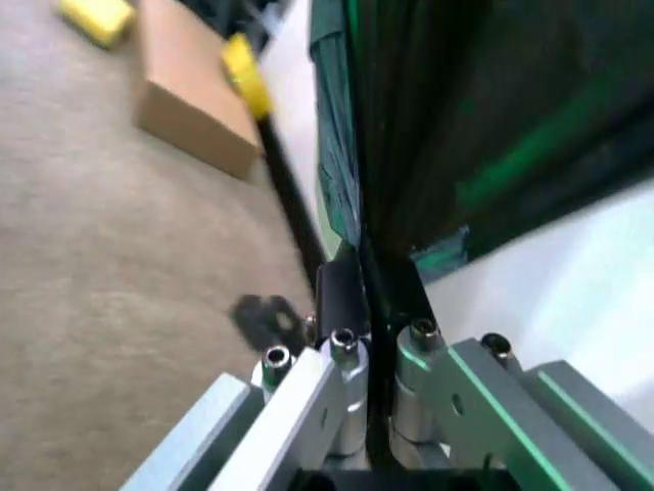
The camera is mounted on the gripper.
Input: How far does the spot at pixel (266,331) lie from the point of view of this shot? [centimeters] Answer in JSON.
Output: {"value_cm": 41.5}
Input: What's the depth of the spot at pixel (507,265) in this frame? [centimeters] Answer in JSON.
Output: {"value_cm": 36.5}
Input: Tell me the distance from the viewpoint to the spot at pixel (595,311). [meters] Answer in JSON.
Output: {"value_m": 0.309}
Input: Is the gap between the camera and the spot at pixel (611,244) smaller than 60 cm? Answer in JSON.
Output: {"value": true}
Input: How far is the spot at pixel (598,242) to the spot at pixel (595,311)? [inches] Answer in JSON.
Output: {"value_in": 2.0}
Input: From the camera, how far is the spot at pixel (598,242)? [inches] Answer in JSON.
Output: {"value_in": 12.5}
